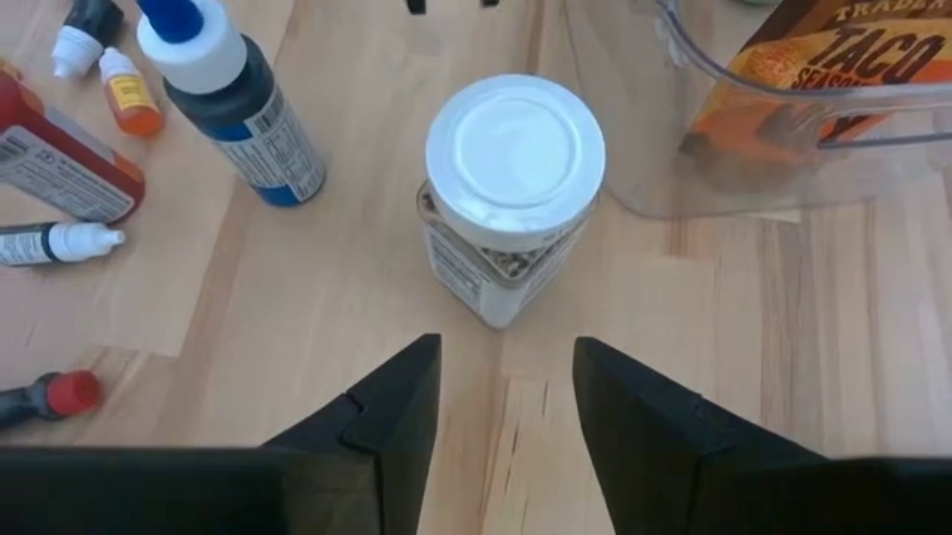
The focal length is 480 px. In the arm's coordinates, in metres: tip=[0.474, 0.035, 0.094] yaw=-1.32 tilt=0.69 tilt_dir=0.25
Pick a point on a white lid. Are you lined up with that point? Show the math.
White lid: pixel (516, 141)
Where the gripper would land, going straight down: (498, 391)
Gap right in the image ≈ 0.001 m
Gap up in the image ≈ 0.051 m
Image right, in the arm's axes = (cos(yaw), sin(yaw)) = (cos(-1.32), sin(-1.32)) = (0.248, -0.969)
Image up, in the arm's axes = (-sin(yaw), cos(yaw)) = (0.969, 0.248)
Move = gap right × image right + gap up × image up = 0.001 × (0.248, -0.969) + 0.051 × (0.969, 0.248) = (0.050, 0.012) m
Goal = tip + move = (0.474, 0.035) + (0.050, 0.012) = (0.524, 0.047) m
Distance to move = √(0.050² + 0.012²) = 0.051 m
Lined up (within 0.02 m)? 0.051 ≥ 0.02, so no
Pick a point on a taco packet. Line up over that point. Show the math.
Taco packet: pixel (818, 61)
Where the gripper would land, going straight down: (498, 391)
Gap right in the image ≈ 0.103 m
Gap up in the image ≈ 0.097 m
Image right, in the arm's axes = (cos(yaw), sin(yaw)) = (cos(-1.32), sin(-1.32)) = (0.248, -0.969)
Image up, in the arm's axes = (-sin(yaw), cos(yaw)) = (0.969, 0.248)
Move = gap right × image right + gap up × image up = 0.103 × (0.248, -0.969) + 0.097 × (0.969, 0.248) = (0.120, -0.076) m
Goal = tip + move = (0.474, 0.035) + (0.120, -0.076) = (0.594, -0.041) m
Distance to move = √(0.120² + (-0.076)²) = 0.142 m
Lined up already (within 0.02 m)? 0.142 ≥ 0.02, so no
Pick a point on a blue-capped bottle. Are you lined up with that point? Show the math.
Blue-capped bottle: pixel (225, 95)
Where the gripper would land, going straight down: (498, 391)
Gap right in the image ≈ -0.092 m
Gap up in the image ≈ 0.088 m
Image right, in the arm's axes = (cos(yaw), sin(yaw)) = (cos(-1.32), sin(-1.32)) = (0.248, -0.969)
Image up, in the arm's axes = (-sin(yaw), cos(yaw)) = (0.969, 0.248)
Move = gap right × image right + gap up × image up = -0.092 × (0.248, -0.969) + 0.088 × (0.969, 0.248) = (0.062, 0.111) m
Goal = tip + move = (0.474, 0.035) + (0.062, 0.111) = (0.536, 0.146) m
Distance to move = √(0.062² + 0.111²) = 0.127 m
Lined up (within 0.02 m)? 0.127 ≥ 0.02, so no
